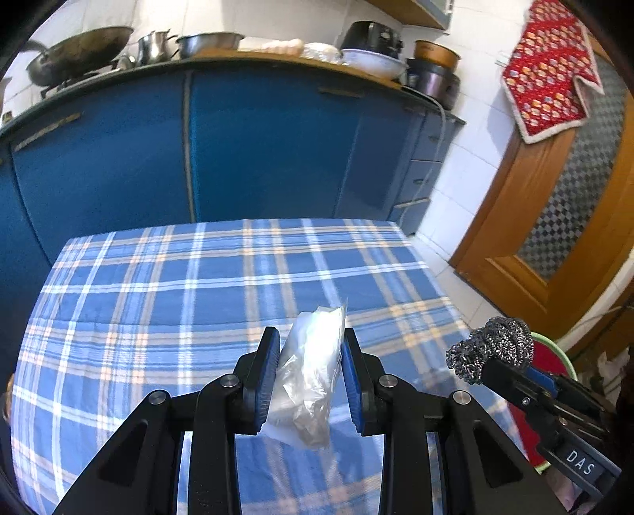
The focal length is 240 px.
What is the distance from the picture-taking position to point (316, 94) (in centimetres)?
47.0

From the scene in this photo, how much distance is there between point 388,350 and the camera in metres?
0.223

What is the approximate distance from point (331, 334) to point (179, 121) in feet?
1.523

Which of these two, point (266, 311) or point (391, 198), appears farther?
point (391, 198)

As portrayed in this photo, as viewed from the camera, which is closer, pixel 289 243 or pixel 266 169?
pixel 289 243

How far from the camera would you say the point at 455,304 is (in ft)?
3.563

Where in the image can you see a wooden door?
[563,222]

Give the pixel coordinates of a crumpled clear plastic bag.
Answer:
(311, 372)

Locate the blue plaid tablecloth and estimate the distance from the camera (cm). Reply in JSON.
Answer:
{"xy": [198, 293], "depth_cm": 23.7}

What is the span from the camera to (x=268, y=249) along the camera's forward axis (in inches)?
11.86

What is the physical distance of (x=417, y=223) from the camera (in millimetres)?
1347

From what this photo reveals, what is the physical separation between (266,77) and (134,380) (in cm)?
54.0

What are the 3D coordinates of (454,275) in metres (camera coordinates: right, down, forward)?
(0.824, 0.024, 1.244)

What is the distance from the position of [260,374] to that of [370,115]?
751 mm

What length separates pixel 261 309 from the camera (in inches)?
9.35

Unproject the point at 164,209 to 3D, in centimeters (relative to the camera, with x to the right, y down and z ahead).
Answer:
(-31.7, -13.2, 44.5)

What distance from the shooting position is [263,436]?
0.498 ft

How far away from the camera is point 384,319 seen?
0.822 ft

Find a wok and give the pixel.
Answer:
(79,52)

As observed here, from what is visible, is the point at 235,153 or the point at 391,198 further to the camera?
the point at 391,198

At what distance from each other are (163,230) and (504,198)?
129.3 centimetres
